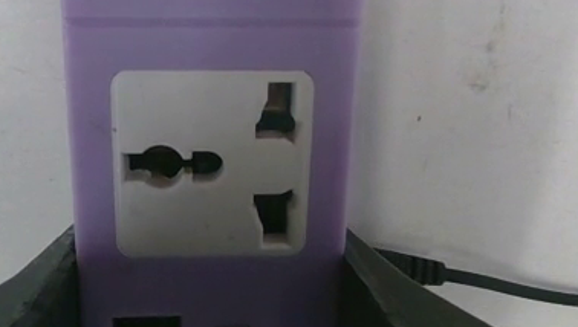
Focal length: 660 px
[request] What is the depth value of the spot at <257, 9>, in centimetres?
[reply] 10.0 cm.
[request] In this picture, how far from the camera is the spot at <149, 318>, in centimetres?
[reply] The depth is 9.0 cm.
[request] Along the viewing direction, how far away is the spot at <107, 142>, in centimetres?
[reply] 10.3 cm from the camera.
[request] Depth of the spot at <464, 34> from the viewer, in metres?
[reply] About 0.152 m from the camera.
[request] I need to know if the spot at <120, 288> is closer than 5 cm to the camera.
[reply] No.
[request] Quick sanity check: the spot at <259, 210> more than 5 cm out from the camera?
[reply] Yes.
